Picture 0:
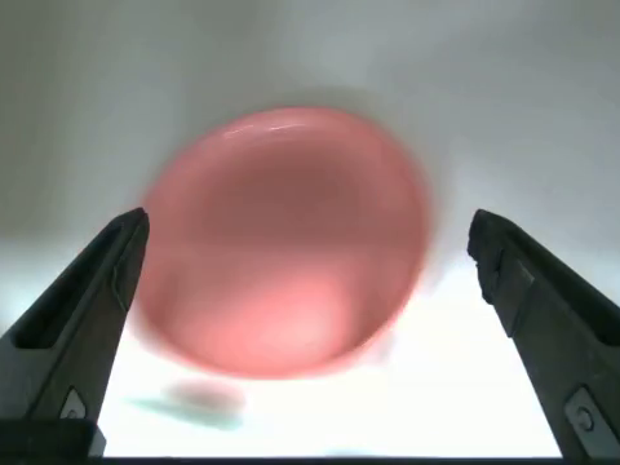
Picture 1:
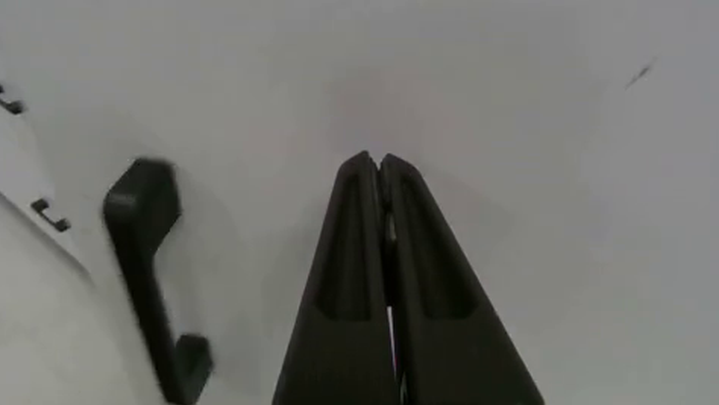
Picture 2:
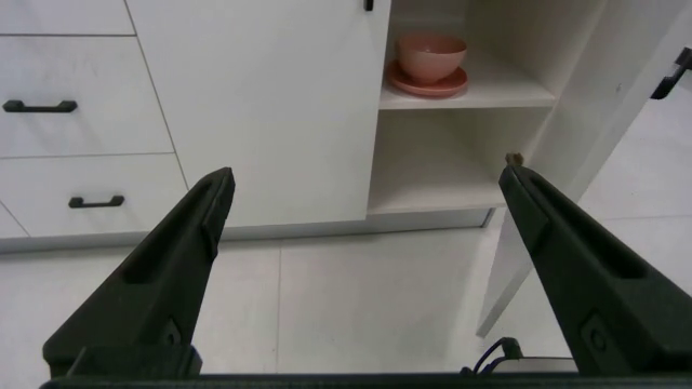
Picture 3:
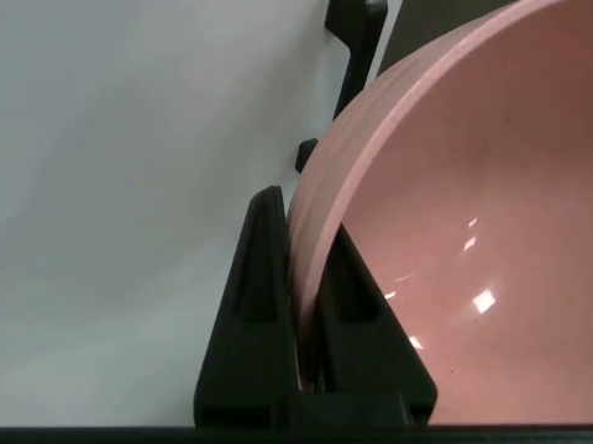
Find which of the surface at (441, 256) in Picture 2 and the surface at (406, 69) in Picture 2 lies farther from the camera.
The surface at (441, 256) in Picture 2
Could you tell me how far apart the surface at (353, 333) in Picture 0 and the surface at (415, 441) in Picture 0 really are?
~4.9 cm
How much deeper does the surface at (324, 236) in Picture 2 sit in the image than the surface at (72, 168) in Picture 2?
~26.0 cm
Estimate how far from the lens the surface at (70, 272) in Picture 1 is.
~97.5 cm
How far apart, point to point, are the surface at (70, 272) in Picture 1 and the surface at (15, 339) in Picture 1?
~15.4 cm
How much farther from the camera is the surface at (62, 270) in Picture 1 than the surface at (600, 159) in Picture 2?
35.0 cm
